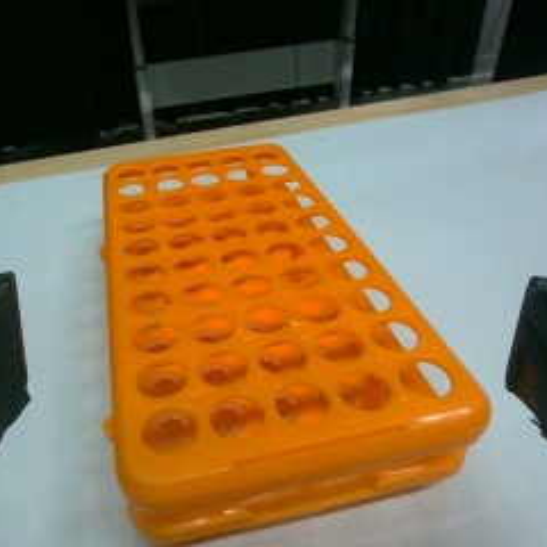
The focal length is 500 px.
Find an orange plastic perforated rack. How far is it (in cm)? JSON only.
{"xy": [301, 404], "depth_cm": 17.4}
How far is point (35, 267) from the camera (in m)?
0.33
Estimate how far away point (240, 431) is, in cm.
16.4
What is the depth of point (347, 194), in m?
0.39
